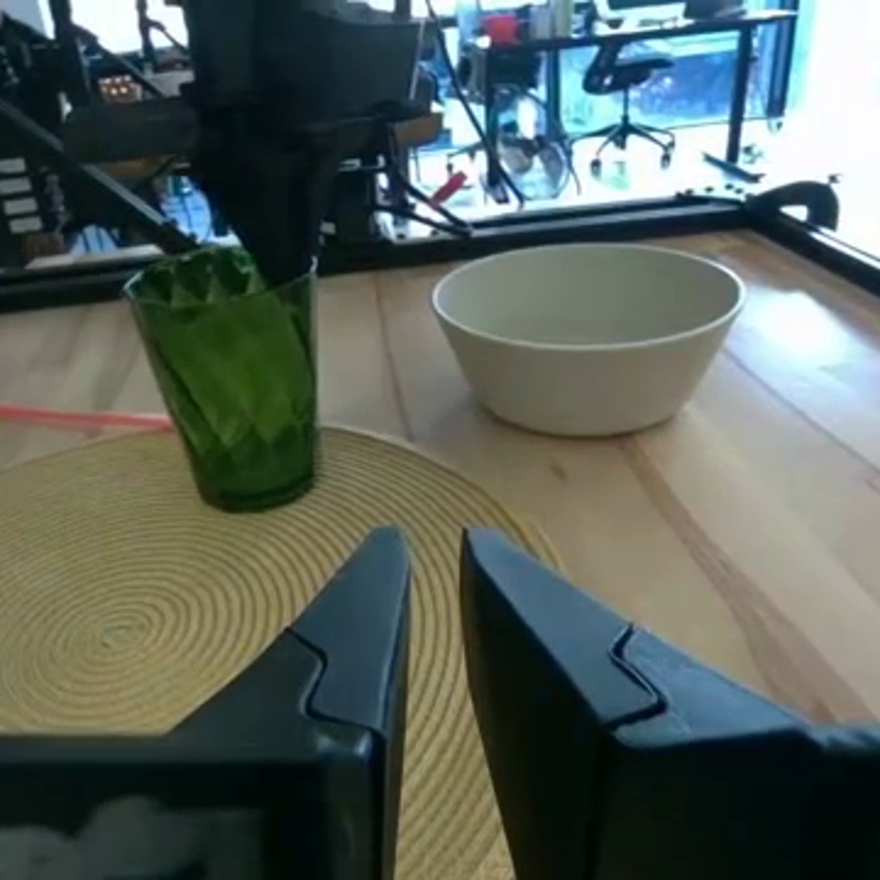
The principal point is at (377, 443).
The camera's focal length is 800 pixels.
Q1. Compute the position of the green cup relative to the camera in centimetres. Axis convention: x right, y down, z forward.
A1. -6.1, -4.5, 33.1

